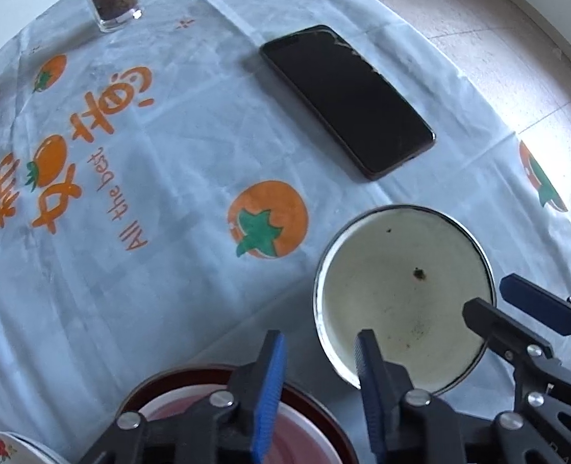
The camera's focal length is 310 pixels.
[request] What's the depth to the spot at (342, 53) in cm? Leave out the unit.
[reply] 24.4
[request] Report the depth value at the spot at (321, 24). [cm] Leave out the unit.
[reply] 25.5
[request] How much distance separates the camera from the spot at (542, 218) in cm? Leave out the unit.
[reply] 21.1
[request] So how far away from us is the spot at (331, 270) in this picture in cm? Leave out the unit.
[reply] 16.0
[request] How far back from the lens is the spot at (420, 401) in cm? Leave out the unit.
[reply] 6.6
[request] Can you estimate how far the spot at (420, 401) is from the spot at (542, 218) in cm? Leave out the unit.
[reply] 25.1
